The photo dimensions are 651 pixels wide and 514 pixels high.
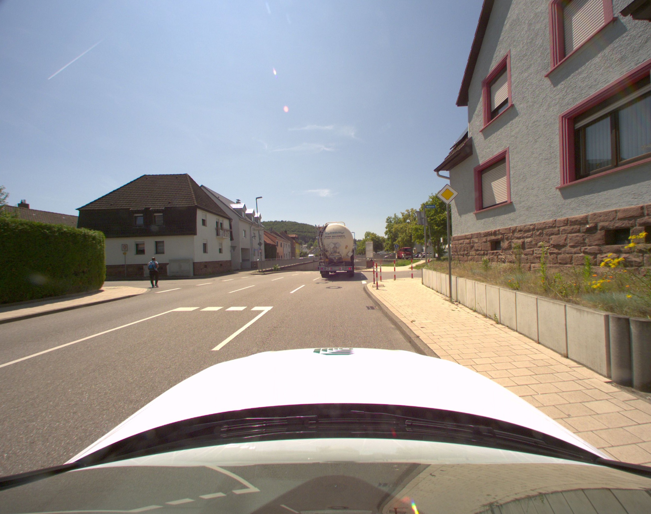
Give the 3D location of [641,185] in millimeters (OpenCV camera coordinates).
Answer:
(5626, -1250, 4405)

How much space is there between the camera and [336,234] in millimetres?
16143

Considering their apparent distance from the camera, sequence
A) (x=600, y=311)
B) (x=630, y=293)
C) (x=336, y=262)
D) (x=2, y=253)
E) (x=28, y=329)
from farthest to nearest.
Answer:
(x=336, y=262), (x=2, y=253), (x=28, y=329), (x=630, y=293), (x=600, y=311)

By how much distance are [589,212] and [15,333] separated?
1265 cm

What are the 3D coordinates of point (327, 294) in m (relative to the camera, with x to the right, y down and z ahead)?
(-0.09, 1.56, 10.00)

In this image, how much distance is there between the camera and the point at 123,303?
28.4 ft

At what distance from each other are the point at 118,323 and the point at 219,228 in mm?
25384

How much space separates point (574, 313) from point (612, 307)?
40 cm

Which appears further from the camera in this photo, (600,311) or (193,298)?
(193,298)

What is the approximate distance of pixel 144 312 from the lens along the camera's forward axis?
696 cm

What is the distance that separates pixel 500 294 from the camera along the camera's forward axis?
4.52 m

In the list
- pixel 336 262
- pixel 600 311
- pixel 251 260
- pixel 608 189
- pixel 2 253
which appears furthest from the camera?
pixel 251 260

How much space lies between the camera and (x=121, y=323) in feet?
19.1

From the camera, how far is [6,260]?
7.37 metres

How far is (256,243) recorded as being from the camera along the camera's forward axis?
44485mm

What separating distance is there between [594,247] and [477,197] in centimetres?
461

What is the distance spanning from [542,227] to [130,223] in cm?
3043

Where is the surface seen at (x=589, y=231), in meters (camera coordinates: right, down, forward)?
(5.64, -0.52, 5.29)

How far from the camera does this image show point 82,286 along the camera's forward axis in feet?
32.5

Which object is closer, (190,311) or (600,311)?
(600,311)

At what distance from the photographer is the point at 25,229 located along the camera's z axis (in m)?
7.86

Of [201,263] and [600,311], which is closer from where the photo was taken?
[600,311]

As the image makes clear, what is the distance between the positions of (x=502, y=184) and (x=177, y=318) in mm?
10670
